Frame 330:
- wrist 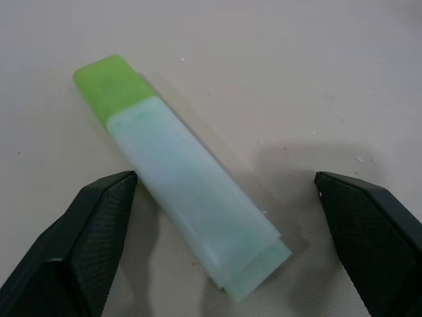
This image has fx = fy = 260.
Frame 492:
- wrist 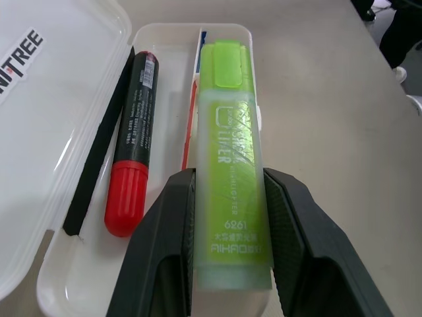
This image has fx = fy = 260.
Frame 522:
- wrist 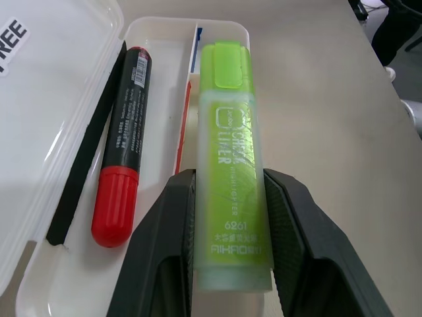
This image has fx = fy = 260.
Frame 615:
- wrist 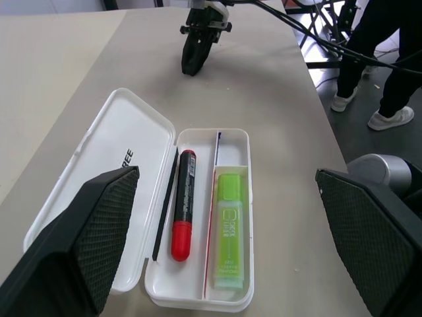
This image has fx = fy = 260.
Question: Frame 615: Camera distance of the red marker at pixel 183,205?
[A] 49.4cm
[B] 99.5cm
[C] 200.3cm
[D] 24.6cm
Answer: D

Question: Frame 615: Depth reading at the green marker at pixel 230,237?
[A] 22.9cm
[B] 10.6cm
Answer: A

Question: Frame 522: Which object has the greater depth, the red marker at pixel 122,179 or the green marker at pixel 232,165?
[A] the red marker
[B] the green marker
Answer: A

